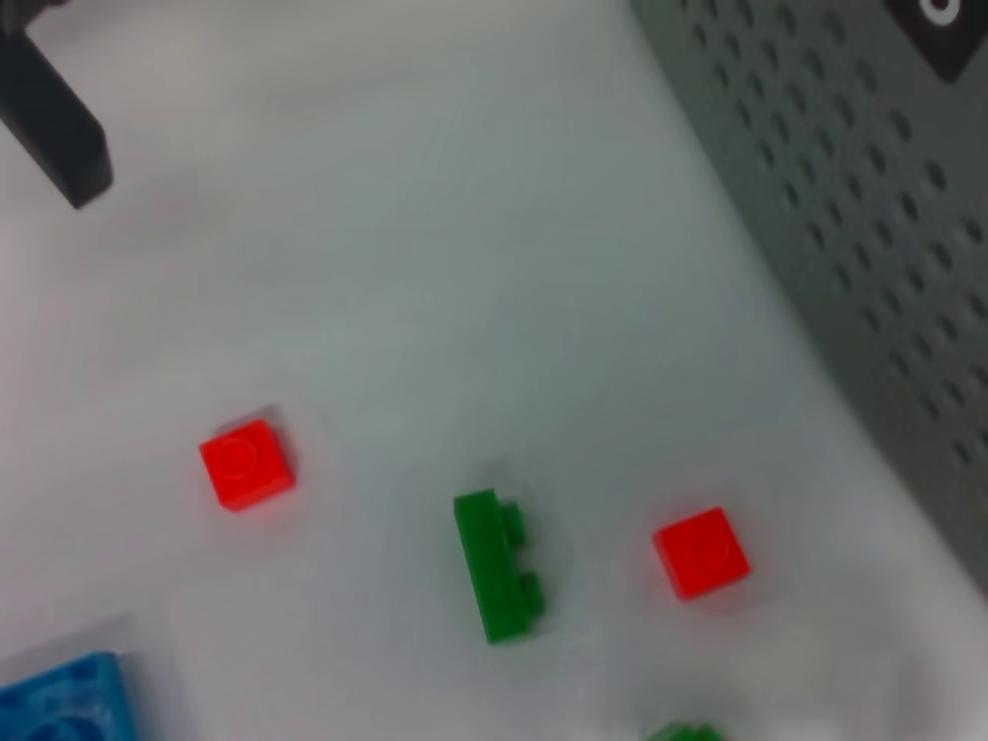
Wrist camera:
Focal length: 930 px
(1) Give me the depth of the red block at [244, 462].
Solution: Roughly 0.21 meters.
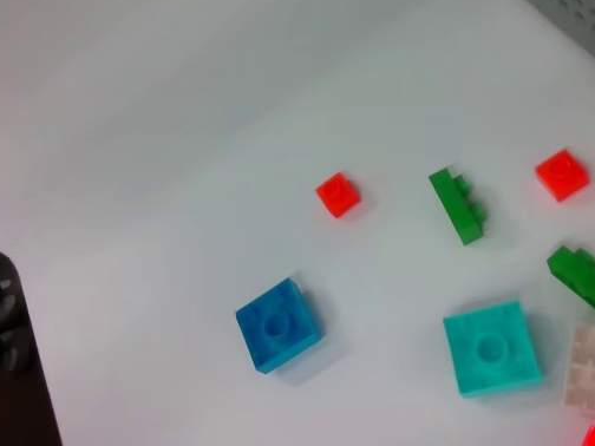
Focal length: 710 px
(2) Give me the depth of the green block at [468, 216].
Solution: Roughly 0.31 meters.
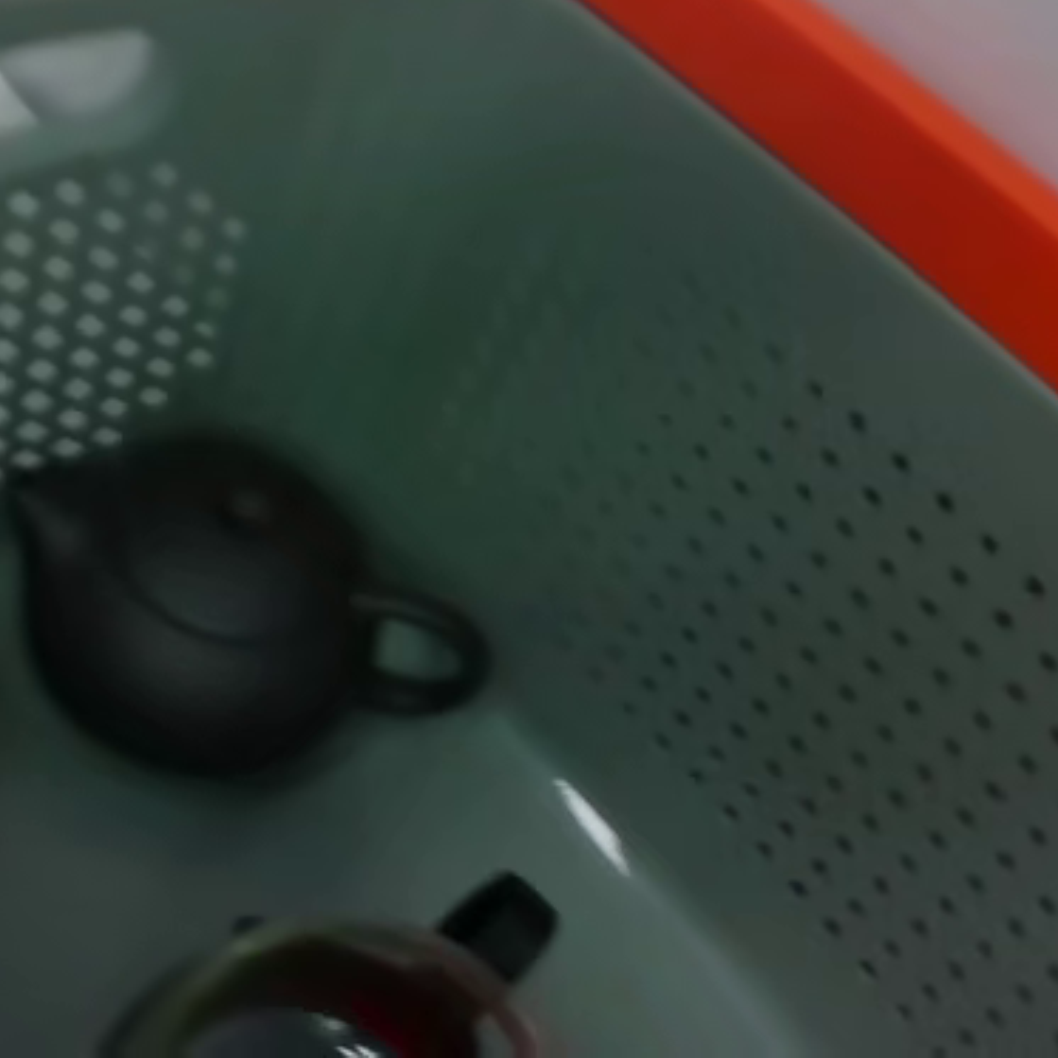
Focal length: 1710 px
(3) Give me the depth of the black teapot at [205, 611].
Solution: Roughly 0.35 meters.
